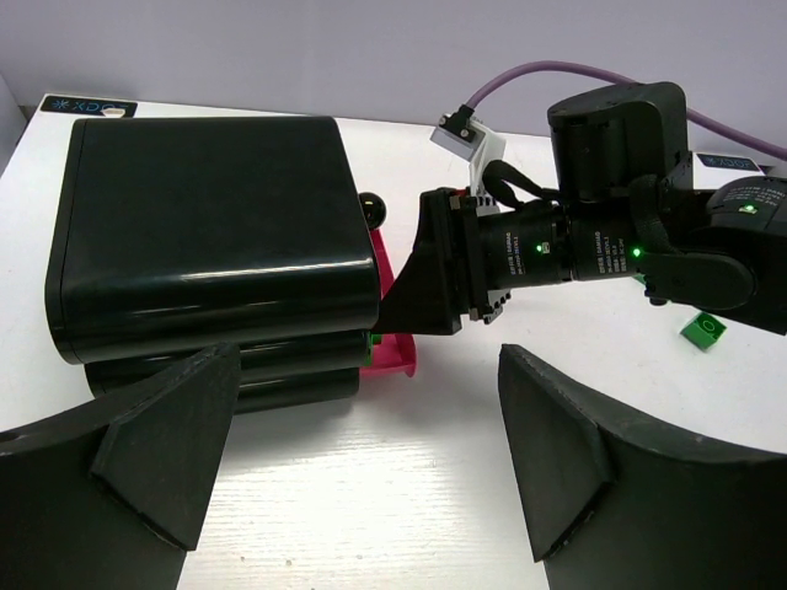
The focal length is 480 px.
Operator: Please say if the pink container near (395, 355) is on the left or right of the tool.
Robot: right
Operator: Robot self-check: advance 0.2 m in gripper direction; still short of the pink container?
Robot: no
